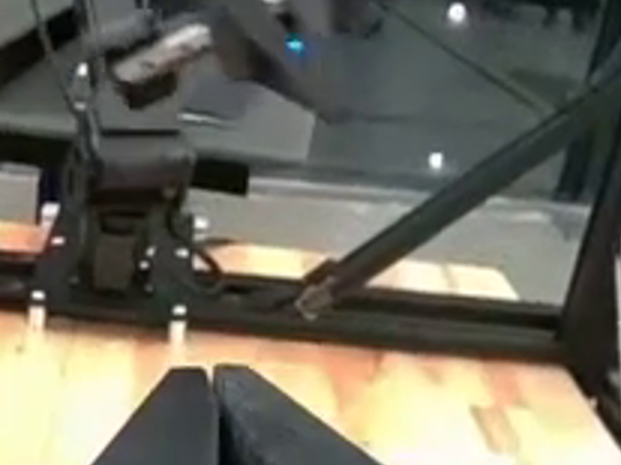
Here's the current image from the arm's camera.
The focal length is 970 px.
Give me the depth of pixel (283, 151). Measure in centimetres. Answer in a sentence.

From where the picture was taken, pixel (283, 151) is about 102.1 centimetres away.

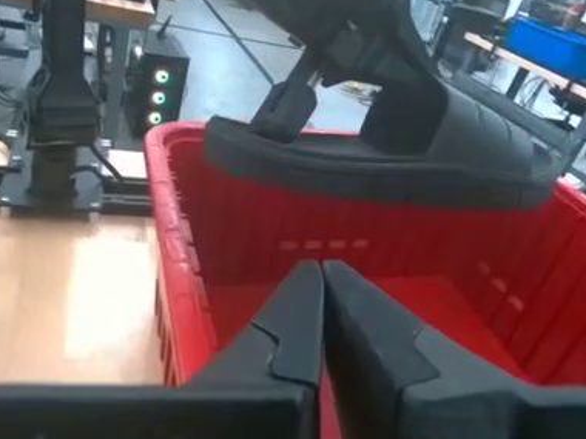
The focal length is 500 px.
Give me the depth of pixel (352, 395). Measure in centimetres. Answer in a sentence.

From where the picture was taken, pixel (352, 395) is about 7.9 centimetres away.

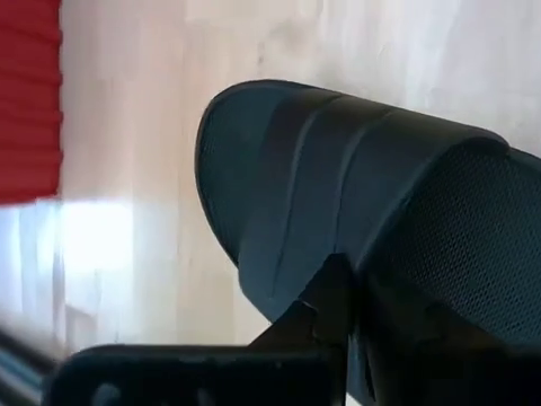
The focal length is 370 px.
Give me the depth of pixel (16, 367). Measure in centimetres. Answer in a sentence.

From where the picture was taken, pixel (16, 367) is about 34.6 centimetres away.

